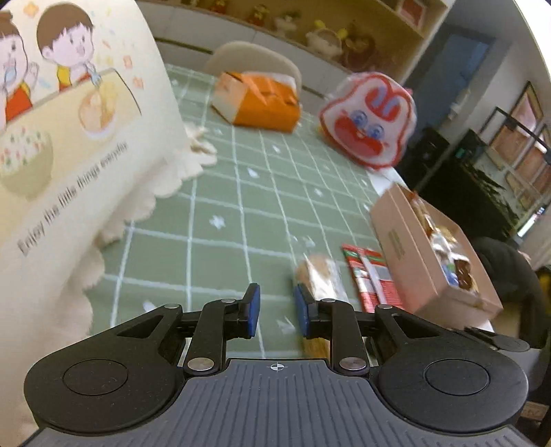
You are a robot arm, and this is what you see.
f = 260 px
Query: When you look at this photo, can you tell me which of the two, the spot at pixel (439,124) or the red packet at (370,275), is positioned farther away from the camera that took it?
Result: The more distant is the spot at pixel (439,124).
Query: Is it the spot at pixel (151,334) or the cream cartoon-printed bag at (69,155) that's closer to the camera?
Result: The spot at pixel (151,334), it seems.
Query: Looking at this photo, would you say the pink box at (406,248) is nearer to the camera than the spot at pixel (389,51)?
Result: Yes
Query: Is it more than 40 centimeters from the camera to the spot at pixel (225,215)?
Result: No
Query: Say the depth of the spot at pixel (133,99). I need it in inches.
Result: Maybe 6.7 inches.
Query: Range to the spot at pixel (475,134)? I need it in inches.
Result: 65.8 inches.
